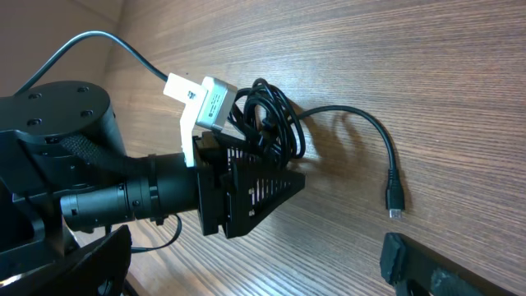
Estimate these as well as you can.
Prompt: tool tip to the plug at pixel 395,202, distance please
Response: approx 18.8 centimeters

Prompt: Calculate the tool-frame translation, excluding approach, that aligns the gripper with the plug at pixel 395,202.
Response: 12.0 centimeters right, 7.2 centimeters down

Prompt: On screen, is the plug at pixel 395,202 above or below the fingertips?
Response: above

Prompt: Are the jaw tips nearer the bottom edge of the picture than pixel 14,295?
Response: no

